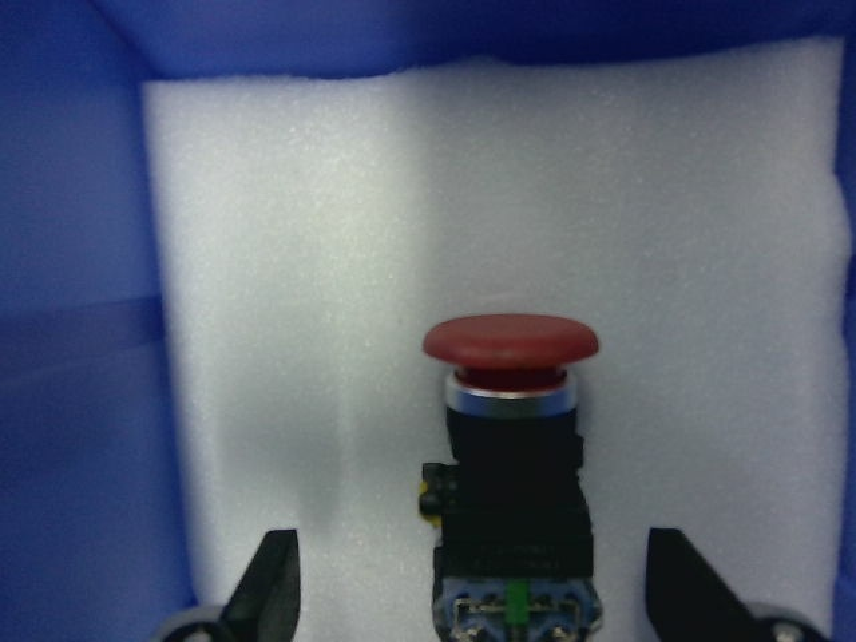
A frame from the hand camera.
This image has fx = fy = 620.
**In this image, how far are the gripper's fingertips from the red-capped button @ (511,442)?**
0.044 metres.

